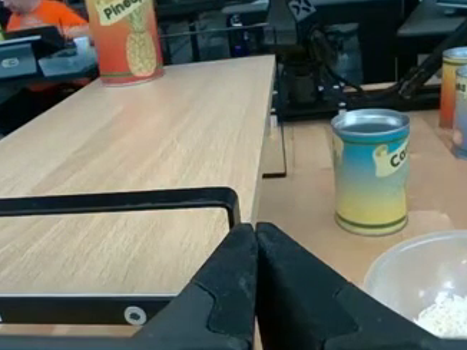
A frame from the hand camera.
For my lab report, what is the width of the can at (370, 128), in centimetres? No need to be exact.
6 centimetres.
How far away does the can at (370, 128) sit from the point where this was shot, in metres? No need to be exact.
0.40 metres.
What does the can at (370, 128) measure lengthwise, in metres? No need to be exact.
0.11 metres.
